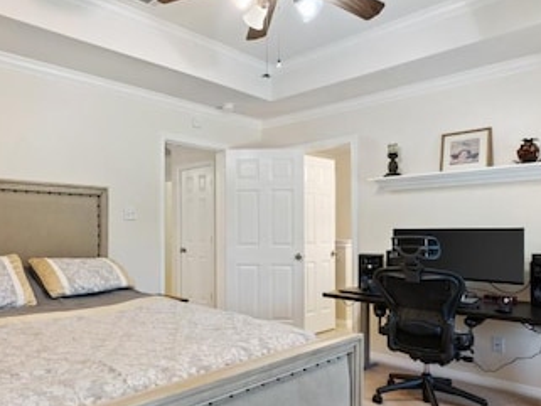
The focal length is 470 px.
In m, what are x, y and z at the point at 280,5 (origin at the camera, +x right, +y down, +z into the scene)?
(0.03, -1.32, 3.31)

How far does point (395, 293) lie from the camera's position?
10.7 ft

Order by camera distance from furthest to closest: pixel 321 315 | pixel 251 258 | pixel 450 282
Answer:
pixel 321 315 → pixel 251 258 → pixel 450 282

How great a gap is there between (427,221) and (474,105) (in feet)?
3.13

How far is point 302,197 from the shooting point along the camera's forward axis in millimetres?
4800

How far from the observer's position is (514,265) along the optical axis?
3.61m

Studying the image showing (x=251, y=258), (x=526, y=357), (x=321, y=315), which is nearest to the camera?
(x=526, y=357)

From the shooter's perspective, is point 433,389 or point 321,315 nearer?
point 433,389

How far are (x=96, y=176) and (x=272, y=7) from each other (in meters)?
2.00

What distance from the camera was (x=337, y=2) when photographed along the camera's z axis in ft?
8.31

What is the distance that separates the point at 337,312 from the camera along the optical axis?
612 centimetres

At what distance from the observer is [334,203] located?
6039 millimetres

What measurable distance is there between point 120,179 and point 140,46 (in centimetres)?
111

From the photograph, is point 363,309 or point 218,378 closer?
point 218,378

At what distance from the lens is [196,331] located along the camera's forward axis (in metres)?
1.95

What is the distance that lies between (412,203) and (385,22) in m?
1.47

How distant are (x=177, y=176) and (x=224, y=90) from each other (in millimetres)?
2068

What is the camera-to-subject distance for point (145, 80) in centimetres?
377

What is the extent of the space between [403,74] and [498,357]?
226 centimetres

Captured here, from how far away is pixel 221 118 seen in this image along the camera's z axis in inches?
191

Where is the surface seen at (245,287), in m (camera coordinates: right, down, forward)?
(-0.28, 0.85, 4.69)

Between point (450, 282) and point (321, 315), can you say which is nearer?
point (450, 282)

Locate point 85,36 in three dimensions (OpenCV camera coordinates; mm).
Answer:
(-1221, -1089, 2954)
